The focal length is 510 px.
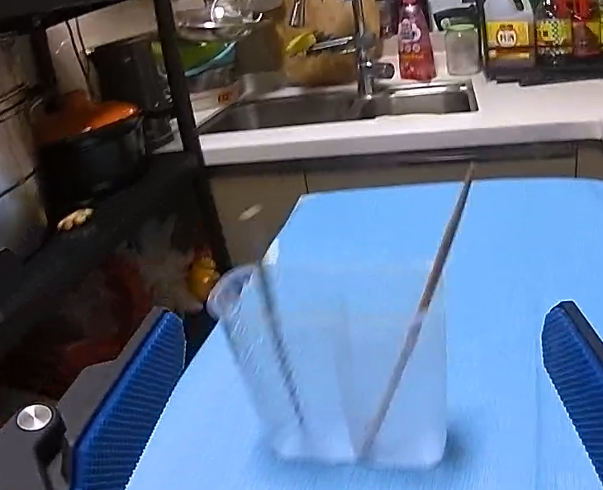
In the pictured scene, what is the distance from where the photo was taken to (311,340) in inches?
12.94

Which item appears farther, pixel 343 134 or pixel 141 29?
pixel 141 29

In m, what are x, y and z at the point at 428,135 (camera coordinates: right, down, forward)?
(0.236, -0.204, 0.911)

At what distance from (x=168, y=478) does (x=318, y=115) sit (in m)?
1.088

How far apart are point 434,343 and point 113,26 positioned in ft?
4.101

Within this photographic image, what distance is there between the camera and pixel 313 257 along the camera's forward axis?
26.47 inches

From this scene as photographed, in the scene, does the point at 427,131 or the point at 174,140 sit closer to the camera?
the point at 427,131

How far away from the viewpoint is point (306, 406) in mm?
364

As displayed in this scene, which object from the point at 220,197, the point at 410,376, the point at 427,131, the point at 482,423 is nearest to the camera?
the point at 410,376

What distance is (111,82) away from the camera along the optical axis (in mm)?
1029

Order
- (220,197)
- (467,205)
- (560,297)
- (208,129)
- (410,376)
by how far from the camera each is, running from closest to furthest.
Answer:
(410,376)
(560,297)
(467,205)
(220,197)
(208,129)

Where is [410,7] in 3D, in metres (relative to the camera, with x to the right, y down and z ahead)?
(0.291, -0.647, 1.254)

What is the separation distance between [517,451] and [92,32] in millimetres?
1219

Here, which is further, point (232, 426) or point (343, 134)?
point (343, 134)

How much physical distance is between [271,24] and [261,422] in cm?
127.1

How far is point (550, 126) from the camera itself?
2.756ft

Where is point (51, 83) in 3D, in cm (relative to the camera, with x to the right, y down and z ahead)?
(-59.1, -35.3, 103.4)

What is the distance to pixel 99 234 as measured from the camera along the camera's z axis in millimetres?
735

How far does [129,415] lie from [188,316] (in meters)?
1.103

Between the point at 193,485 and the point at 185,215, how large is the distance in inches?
31.89

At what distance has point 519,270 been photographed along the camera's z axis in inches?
21.43

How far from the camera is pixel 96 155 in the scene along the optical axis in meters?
0.828

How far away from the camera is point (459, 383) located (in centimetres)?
42.4
